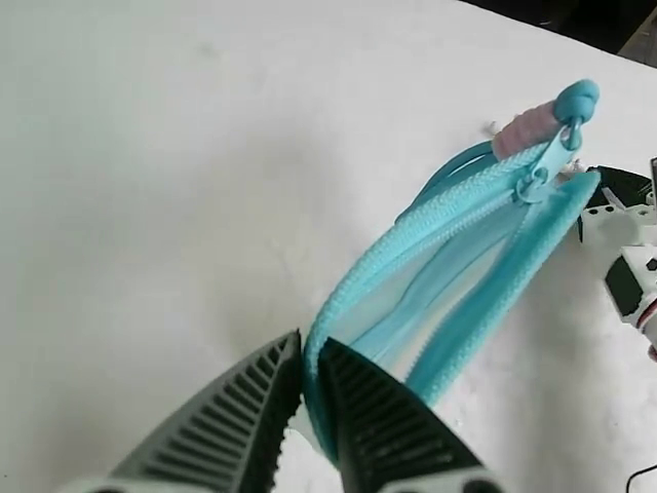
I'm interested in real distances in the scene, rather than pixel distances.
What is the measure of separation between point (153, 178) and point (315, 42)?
0.181 meters

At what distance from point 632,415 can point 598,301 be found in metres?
0.079

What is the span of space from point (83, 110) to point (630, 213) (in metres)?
0.409

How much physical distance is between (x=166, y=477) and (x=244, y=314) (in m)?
0.249

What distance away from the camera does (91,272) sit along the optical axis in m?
0.334

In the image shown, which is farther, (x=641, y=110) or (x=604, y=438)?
(x=641, y=110)

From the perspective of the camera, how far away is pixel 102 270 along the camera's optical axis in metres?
0.335

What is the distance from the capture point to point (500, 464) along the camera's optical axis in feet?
0.993

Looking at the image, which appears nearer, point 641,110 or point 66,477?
point 66,477

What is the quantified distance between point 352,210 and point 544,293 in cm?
15.3

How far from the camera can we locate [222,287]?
0.333 meters

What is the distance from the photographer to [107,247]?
340 millimetres

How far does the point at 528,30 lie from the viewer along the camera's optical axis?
41.5 cm

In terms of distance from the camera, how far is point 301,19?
41.1cm

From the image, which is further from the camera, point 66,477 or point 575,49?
point 575,49

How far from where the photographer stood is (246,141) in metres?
0.371

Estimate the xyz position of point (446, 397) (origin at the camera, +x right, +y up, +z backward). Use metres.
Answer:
(0.079, -0.101, -0.314)

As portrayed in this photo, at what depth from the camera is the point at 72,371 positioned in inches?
12.29

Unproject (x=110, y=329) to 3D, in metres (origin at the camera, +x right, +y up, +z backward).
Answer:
(-0.151, -0.055, -0.322)

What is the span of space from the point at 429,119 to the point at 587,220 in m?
0.143

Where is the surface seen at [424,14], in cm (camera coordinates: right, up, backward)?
(8.6, 20.9, -41.7)
